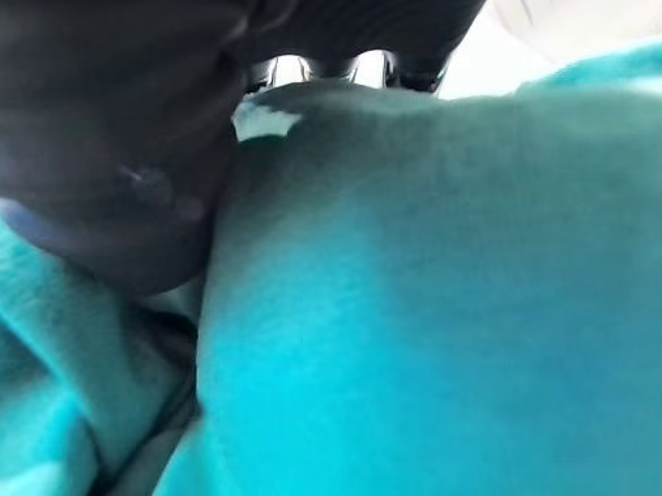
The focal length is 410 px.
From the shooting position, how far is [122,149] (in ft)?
0.22

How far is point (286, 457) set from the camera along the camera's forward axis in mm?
76

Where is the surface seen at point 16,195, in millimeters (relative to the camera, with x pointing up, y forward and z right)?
(9, 66, -54)

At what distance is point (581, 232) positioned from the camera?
0.257ft

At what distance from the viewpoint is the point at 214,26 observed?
2.57 inches

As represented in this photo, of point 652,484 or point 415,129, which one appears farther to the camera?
point 415,129

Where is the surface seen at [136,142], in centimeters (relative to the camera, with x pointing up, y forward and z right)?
(1.8, 6.8, -3.3)

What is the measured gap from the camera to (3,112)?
0.06 meters

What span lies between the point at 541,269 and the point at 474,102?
3.4 cm

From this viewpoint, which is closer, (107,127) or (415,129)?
(107,127)

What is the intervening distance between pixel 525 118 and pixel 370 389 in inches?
2.27

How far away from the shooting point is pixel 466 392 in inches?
2.96

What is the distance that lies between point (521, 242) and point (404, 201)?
2.2 centimetres

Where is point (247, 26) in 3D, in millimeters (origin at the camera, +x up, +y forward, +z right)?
(38, 73, -15)

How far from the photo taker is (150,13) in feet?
0.19

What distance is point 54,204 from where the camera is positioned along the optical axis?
0.225 feet

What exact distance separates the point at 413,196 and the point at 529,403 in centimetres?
4.2

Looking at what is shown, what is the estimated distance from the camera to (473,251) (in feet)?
0.26
